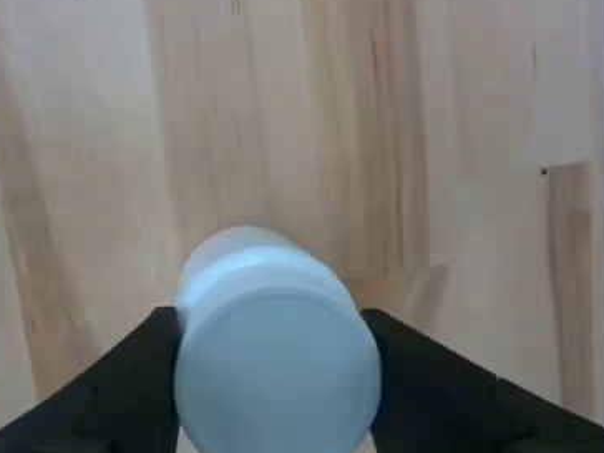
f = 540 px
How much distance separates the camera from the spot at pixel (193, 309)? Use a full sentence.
The camera is separated from the spot at pixel (193, 309) by 8.9 cm.
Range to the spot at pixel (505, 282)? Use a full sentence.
The z-distance from the camera to the spot at pixel (505, 282) is 19.8 cm.
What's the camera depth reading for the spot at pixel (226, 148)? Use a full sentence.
In this image, the depth of the spot at pixel (226, 148) is roughly 16.7 cm.
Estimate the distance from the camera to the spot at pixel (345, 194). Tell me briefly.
The depth of the spot at pixel (345, 194) is 18.0 cm.
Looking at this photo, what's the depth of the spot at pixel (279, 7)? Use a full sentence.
The camera sees the spot at pixel (279, 7) at a depth of 17.0 cm.
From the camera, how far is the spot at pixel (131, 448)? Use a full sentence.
The spot at pixel (131, 448) has a depth from the camera of 6.5 cm.
